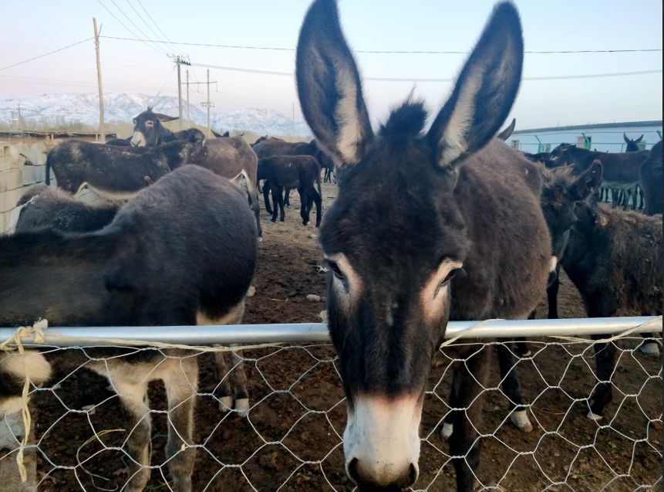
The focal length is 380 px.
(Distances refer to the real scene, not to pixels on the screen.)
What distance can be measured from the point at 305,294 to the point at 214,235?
11.1 feet

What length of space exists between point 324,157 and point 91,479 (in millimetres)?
17848

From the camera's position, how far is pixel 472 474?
265 centimetres

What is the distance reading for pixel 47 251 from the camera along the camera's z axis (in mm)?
2408

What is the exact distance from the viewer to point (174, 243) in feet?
9.93

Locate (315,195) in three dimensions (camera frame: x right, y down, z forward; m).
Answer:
(-0.57, -1.76, 13.30)

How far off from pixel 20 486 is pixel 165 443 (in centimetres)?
102

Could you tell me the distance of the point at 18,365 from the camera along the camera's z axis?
2.09 metres

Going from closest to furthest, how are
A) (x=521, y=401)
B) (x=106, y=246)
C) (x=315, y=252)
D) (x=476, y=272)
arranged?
(x=476, y=272) → (x=106, y=246) → (x=521, y=401) → (x=315, y=252)

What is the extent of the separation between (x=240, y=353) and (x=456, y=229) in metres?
3.26

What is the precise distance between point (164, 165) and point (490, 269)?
1052cm

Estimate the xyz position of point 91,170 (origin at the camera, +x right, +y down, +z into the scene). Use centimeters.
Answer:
(-635, -199, 1002)

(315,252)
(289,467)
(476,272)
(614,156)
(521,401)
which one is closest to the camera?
(476,272)

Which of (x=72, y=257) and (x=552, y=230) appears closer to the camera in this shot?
(x=72, y=257)

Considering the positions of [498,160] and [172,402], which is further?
[498,160]

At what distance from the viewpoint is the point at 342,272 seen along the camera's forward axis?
1.51 metres

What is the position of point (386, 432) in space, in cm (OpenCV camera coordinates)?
(18, 62, 126)

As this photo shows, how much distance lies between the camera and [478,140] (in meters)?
1.71

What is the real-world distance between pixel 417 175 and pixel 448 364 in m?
1.37

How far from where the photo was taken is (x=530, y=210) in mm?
3215

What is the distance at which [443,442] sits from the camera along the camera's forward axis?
3576 mm

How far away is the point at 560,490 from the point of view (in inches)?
121

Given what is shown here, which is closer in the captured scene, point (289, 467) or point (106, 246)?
point (106, 246)
